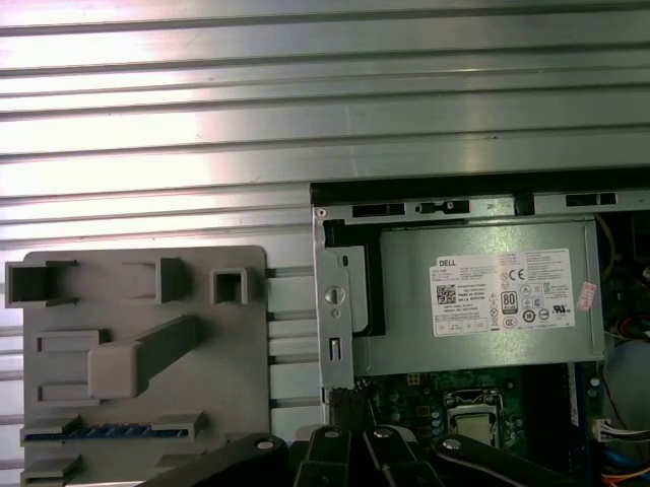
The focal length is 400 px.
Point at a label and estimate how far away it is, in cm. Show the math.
Position in the image: (485, 293)
Edges: (432, 297), (570, 286)
Apparent size = sqrt((570 - 432)^2 + (297 - 286)^2) = 138 px
True size: about 7.6 cm
Distance = focal length * true size / apparent size = 400 * 7.6 / 138 = 22.0 cm
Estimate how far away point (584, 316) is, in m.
0.215
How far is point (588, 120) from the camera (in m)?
0.379
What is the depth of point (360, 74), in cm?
37.7
